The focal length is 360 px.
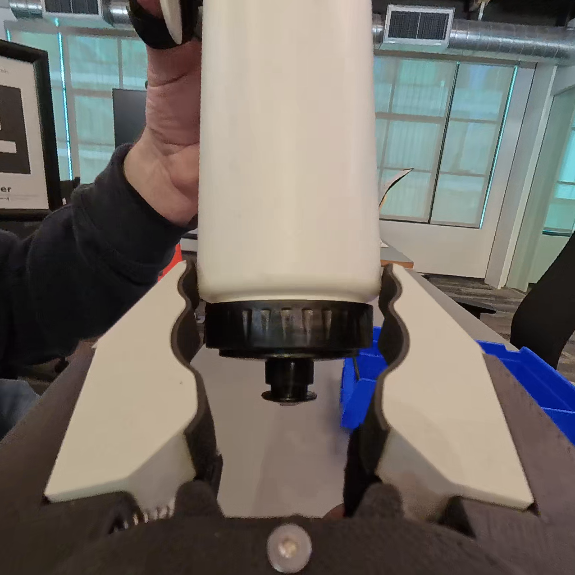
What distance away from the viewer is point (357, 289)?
114mm

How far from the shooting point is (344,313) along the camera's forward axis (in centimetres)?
11.4

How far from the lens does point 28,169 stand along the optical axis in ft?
2.37

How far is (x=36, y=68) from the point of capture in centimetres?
69.0

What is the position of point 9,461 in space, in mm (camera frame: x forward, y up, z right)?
(63, -31, -49)

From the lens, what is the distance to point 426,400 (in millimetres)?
75

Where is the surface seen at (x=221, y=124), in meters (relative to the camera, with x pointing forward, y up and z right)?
(0.120, 0.053, -0.021)

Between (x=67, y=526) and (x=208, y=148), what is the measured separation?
0.11 meters

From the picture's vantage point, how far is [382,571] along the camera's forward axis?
46 millimetres

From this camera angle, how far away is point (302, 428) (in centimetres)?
50.2

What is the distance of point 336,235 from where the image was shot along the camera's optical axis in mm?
112

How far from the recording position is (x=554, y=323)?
111.4 centimetres

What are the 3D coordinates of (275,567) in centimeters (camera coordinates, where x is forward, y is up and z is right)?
(4.7, -3.8, -0.1)
